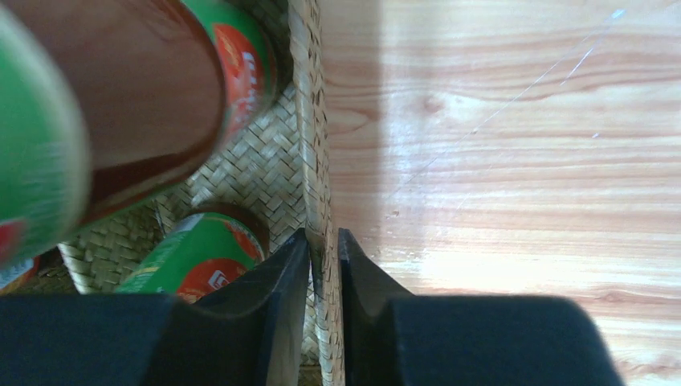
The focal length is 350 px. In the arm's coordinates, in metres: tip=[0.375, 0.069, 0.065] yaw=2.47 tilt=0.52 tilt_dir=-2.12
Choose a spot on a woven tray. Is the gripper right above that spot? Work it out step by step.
Woven tray: pixel (266, 176)
Going straight down, the gripper lands at: (323, 236)
Gap right in the picture ≈ -0.035 m
Gap up in the picture ≈ 0.014 m
Picture right, in the arm's axes = (cos(yaw), sin(yaw)) = (cos(2.47), sin(2.47)) = (-0.783, 0.622)
Picture up, in the arm's axes = (-sin(yaw), cos(yaw)) = (-0.622, -0.783)
Move = gap right × picture right + gap up × picture up = -0.035 × (-0.783, 0.622) + 0.014 × (-0.622, -0.783) = (0.019, -0.033) m
Goal = tip + move = (0.375, 0.069) + (0.019, -0.033) = (0.394, 0.036) m
Length of the move = √(0.019² + (-0.033)²) = 0.038 m
Lined up (within 0.02 m)? 0.038 ≥ 0.02, so no
